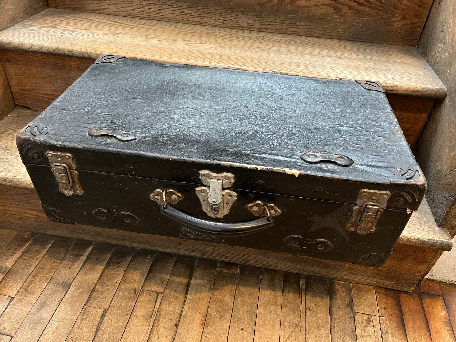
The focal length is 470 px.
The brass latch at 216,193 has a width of 67 millimeters.
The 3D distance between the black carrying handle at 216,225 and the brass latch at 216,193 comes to 48 millimeters.
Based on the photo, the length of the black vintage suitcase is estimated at 641 millimeters.
